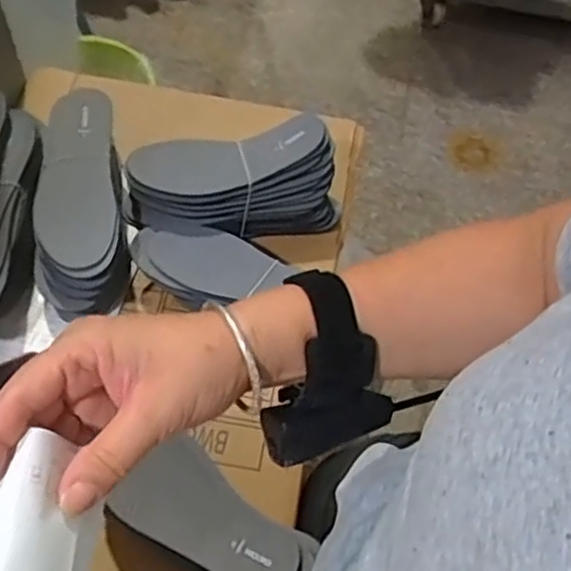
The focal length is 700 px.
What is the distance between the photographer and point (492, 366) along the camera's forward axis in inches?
11.11

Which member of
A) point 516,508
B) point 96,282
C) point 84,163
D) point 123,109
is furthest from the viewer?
point 123,109

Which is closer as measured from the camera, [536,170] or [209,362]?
[209,362]

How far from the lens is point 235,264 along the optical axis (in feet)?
2.437

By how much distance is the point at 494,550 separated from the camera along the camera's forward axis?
231 mm

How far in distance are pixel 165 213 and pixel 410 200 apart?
3.309 ft

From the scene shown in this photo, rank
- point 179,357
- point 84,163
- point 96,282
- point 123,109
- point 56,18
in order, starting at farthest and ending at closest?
point 56,18 → point 123,109 → point 84,163 → point 96,282 → point 179,357

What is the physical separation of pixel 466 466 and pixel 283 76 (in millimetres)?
1780

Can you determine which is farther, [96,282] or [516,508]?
[96,282]

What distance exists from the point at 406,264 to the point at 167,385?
14.6 cm

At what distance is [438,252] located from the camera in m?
0.375

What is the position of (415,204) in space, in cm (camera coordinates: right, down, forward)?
(30.7, -19.1, 166.3)

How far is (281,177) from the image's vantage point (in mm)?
754

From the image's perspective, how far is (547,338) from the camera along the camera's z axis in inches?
10.51

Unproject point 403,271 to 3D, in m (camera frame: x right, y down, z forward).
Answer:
(0.062, -0.007, 0.371)

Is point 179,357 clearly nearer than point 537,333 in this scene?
No

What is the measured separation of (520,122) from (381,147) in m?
0.387

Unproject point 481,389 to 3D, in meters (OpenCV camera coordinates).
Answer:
(0.077, 0.041, 0.275)

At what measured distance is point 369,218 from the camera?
1644 mm

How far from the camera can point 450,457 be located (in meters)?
0.269

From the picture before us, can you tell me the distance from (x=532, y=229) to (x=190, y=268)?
16.81 inches

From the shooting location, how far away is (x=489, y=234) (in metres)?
0.381
